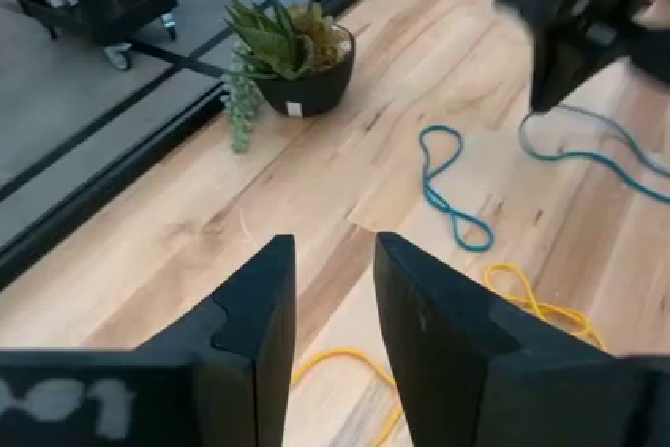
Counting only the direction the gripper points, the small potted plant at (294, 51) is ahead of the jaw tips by 34.1 cm.
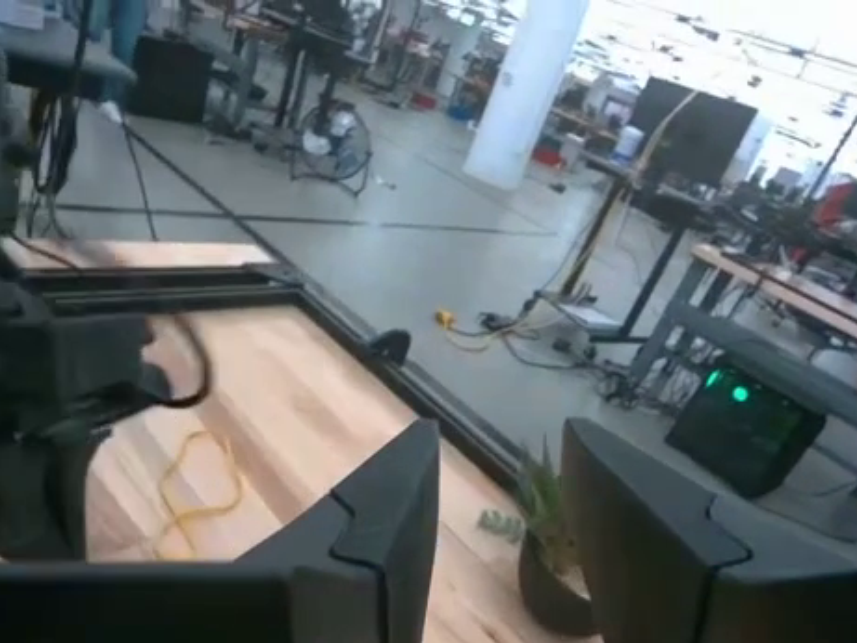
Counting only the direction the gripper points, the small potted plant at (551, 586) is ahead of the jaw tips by 26.2 cm.
